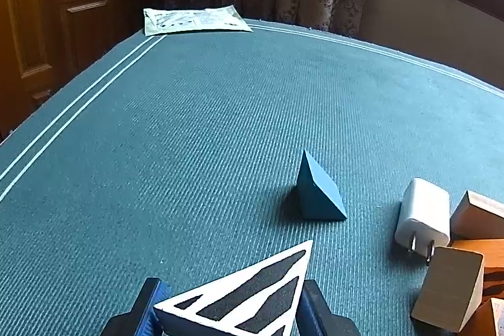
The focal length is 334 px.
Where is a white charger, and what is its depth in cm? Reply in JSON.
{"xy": [423, 214], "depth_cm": 15.9}
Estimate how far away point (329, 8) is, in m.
0.720
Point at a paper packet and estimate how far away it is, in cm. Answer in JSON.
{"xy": [196, 19], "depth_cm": 42.3}
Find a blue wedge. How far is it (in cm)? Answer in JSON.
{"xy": [318, 193], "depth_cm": 16.9}
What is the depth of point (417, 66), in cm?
40.1
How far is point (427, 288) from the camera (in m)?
0.137
